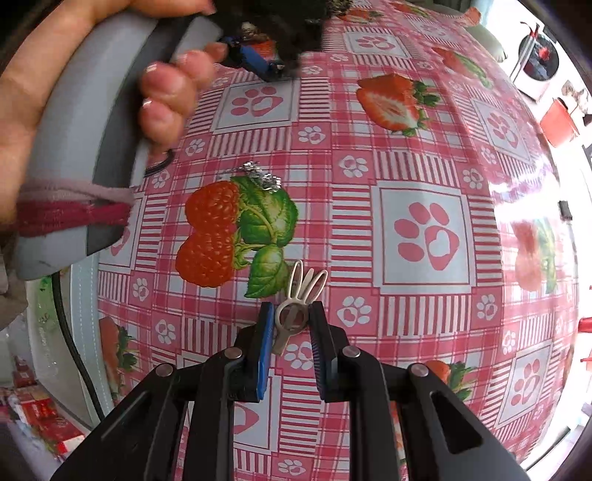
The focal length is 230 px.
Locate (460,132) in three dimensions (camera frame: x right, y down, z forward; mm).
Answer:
(147, -104, 135)

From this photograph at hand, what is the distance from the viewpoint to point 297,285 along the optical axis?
13.0 centimetres

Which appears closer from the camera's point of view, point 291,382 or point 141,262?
point 291,382

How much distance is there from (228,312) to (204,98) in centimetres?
20.9

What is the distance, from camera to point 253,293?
138 millimetres

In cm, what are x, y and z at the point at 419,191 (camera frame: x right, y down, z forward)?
(8.7, -4.1, 13.2)

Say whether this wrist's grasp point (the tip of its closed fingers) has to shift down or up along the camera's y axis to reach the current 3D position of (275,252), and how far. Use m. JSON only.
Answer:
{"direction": "up", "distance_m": 0.036}

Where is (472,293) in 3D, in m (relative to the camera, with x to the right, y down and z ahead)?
(0.121, 0.027, 0.114)

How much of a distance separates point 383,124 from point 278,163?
3.53 inches

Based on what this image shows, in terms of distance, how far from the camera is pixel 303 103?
0.534ft

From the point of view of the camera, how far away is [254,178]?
153mm

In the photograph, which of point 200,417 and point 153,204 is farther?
point 153,204

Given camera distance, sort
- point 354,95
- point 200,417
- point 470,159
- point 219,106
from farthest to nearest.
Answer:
1. point 219,106
2. point 354,95
3. point 470,159
4. point 200,417

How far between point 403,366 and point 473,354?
56 millimetres

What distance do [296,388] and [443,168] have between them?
0.184m

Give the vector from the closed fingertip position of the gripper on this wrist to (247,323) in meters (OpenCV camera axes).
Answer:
(-0.028, 0.007, 0.005)

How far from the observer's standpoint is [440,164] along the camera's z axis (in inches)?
5.28

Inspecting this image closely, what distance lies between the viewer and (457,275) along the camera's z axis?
118 millimetres

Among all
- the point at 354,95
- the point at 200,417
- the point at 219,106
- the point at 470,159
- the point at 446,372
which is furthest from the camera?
the point at 219,106

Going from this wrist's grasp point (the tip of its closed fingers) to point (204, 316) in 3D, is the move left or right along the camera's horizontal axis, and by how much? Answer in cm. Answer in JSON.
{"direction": "left", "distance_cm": 5.8}

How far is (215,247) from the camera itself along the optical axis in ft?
0.485

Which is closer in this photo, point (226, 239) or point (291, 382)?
point (291, 382)

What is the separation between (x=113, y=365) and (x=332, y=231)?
22.5 centimetres

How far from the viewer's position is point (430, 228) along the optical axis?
0.127 meters

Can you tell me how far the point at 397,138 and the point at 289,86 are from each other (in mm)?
110

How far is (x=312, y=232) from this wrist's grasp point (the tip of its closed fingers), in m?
0.052

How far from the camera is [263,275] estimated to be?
0.456ft
